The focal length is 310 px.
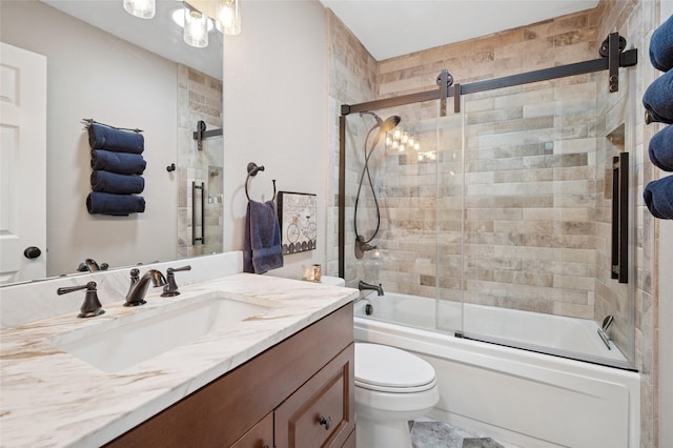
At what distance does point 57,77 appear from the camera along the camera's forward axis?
0.89 m

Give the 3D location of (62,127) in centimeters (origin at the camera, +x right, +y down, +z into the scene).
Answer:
(-79, -28, 90)

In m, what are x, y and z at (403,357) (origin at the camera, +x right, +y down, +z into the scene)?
(0.35, 0.69, 1.61)

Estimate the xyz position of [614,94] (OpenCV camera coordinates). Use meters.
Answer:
(1.55, -0.73, 1.74)

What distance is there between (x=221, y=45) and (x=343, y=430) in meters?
1.66

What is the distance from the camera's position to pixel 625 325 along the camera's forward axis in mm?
1587

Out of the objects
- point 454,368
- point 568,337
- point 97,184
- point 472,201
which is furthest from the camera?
point 472,201

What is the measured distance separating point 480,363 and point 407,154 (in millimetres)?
1746

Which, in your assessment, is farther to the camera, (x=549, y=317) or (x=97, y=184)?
(x=549, y=317)

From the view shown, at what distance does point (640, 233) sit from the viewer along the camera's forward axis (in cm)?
143

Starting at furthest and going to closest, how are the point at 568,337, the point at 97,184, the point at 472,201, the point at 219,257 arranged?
the point at 472,201 → the point at 568,337 → the point at 219,257 → the point at 97,184

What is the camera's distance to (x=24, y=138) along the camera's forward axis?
0.83 meters

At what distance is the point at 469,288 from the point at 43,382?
2.55 m

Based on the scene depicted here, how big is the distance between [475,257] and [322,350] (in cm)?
198

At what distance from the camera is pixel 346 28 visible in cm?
244

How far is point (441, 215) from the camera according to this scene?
2547 mm

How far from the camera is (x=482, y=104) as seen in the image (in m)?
2.36

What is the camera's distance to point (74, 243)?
937 millimetres

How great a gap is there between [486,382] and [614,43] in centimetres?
188

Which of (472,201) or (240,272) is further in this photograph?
(472,201)

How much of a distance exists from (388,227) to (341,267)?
2.17 ft

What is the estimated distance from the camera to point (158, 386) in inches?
20.2

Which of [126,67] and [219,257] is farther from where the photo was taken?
[219,257]
